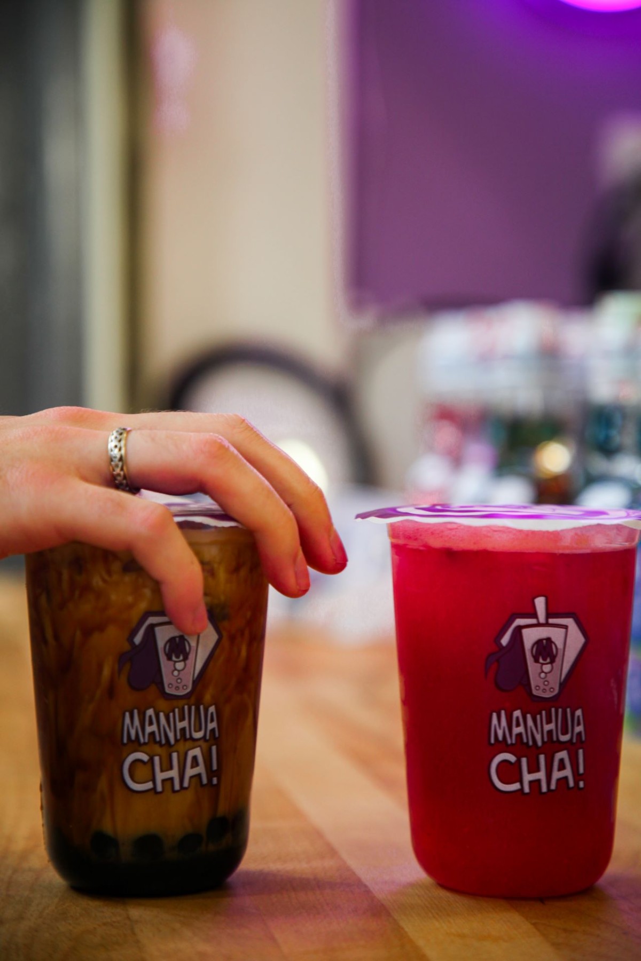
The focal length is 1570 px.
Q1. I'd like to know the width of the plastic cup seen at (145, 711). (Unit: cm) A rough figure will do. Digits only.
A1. 7

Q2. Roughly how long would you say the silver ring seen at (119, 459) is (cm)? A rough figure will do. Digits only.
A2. 2

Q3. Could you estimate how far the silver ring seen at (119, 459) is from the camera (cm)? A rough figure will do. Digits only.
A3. 53

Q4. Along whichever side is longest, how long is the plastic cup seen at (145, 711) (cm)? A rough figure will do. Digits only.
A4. 13

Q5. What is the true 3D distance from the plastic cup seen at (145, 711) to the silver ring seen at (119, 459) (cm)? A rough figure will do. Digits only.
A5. 9

